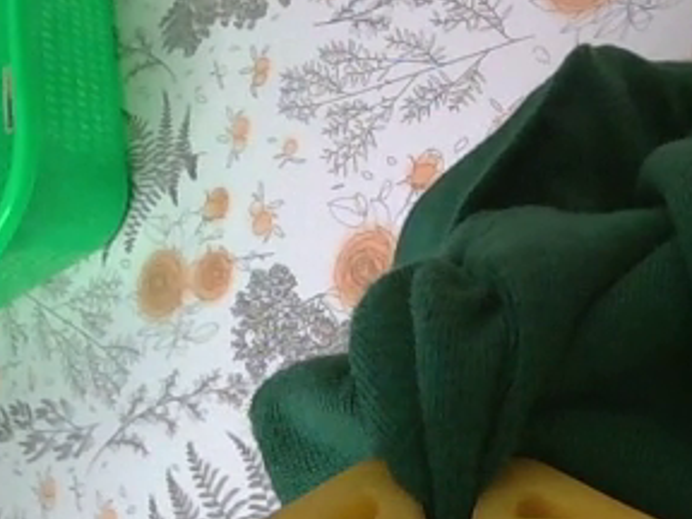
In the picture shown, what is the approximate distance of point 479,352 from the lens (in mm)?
92

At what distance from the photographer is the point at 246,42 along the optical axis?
538 millimetres

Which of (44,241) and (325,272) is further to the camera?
(44,241)

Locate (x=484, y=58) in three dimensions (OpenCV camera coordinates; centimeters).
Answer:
(6.5, -9.4, 43.0)

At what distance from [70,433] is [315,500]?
1.702 ft

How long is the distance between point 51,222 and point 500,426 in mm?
477

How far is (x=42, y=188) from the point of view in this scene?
51.0 centimetres

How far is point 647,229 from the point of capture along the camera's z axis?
0.116 meters

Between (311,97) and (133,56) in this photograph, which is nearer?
(311,97)

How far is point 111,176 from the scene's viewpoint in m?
0.557

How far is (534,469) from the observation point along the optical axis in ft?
0.294

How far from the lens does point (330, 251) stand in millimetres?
471

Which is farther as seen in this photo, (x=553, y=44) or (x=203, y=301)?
(x=203, y=301)

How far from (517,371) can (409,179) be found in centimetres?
35.7

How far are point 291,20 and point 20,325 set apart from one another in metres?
0.270

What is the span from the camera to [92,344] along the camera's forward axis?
0.575 meters

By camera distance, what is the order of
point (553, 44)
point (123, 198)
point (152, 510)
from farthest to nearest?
point (123, 198)
point (152, 510)
point (553, 44)

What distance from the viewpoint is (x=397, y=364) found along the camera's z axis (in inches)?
3.65

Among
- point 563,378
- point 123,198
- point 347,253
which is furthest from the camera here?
point 123,198

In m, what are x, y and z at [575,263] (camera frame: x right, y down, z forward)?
(0.026, 0.000, 0.105)

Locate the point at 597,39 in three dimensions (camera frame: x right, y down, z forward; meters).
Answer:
(0.109, -0.095, 0.393)

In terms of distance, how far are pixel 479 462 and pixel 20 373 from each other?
57.1cm

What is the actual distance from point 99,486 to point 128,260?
4.97 inches
